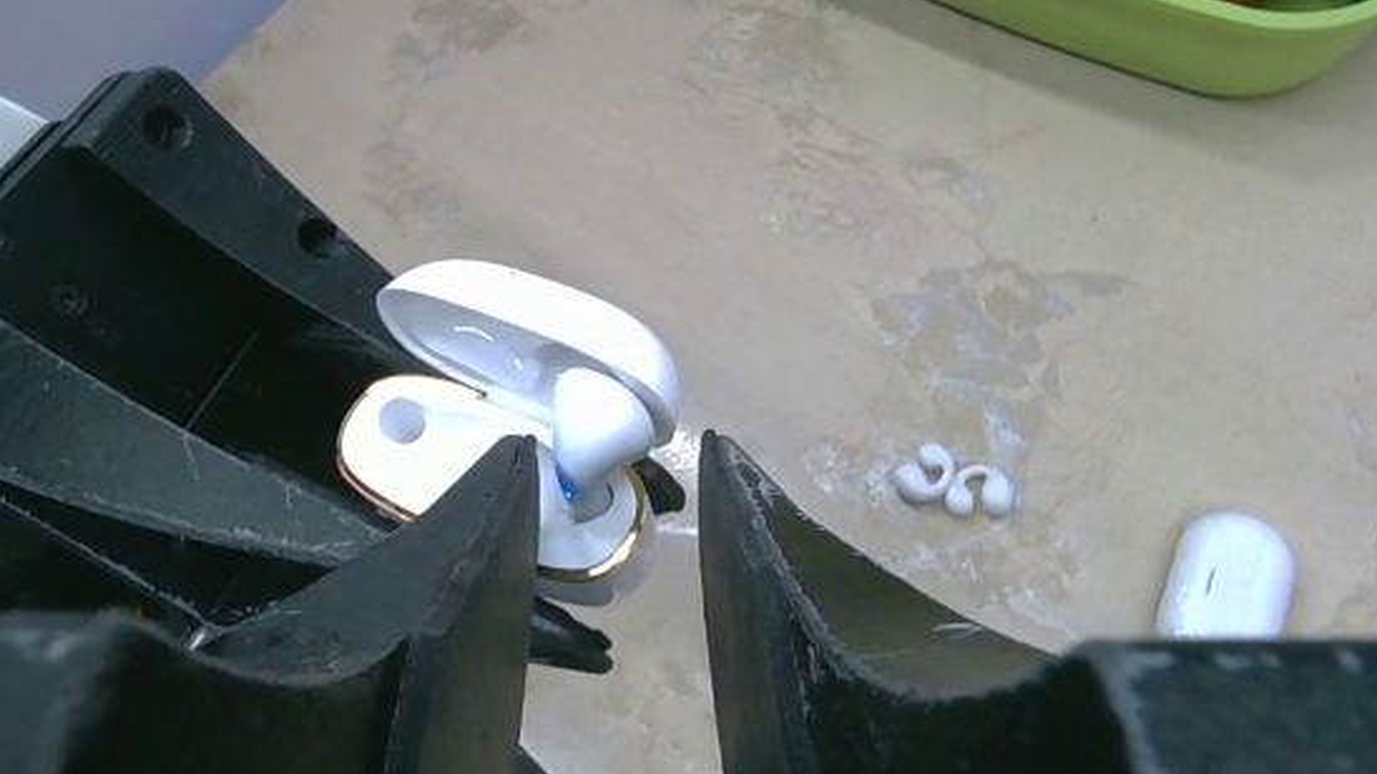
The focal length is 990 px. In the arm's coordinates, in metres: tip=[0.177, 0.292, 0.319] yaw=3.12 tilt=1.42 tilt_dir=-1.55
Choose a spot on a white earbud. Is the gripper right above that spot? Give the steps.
White earbud: pixel (599, 420)
Spot straight below the gripper: (613, 455)
Offset right in the picture ≈ 0.000 m
Offset up in the picture ≈ 0.003 m
Picture right, in the arm's axes = (cos(yaw), sin(yaw)) = (cos(3.12), sin(3.12)) = (-1.000, 0.022)
Picture up, in the arm's axes = (-sin(yaw), cos(yaw)) = (-0.022, -1.000)
Move = offset right × picture right + offset up × picture up = 0.000 × (-1.000, 0.022) + 0.003 × (-0.022, -1.000) = (0.000, -0.003) m
New position = tip + move = (0.177, 0.292) + (0.000, -0.003) = (0.177, 0.289) m
Distance to move = √(0.000² + (-0.003)²) = 0.003 m
Lined up (within 0.02 m)? 0.003 < 0.02, so yes
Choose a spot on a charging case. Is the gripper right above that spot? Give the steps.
Charging case: pixel (493, 327)
Spot straight below the gripper: (613, 455)
Offset right in the picture ≈ -0.016 m
Offset up in the picture ≈ 0.019 m
Picture right, in the arm's axes = (cos(yaw), sin(yaw)) = (cos(3.12), sin(3.12)) = (-1.000, 0.022)
Picture up, in the arm's axes = (-sin(yaw), cos(yaw)) = (-0.022, -1.000)
Move = offset right × picture right + offset up × picture up = -0.016 × (-1.000, 0.022) + 0.019 × (-0.022, -1.000) = (0.016, -0.019) m
New position = tip + move = (0.177, 0.292) + (0.016, -0.019) = (0.193, 0.273) m
Distance to move = √(0.016² + (-0.019)²) = 0.025 m
Lined up (within 0.02 m)? 0.025 ≥ 0.02, so no
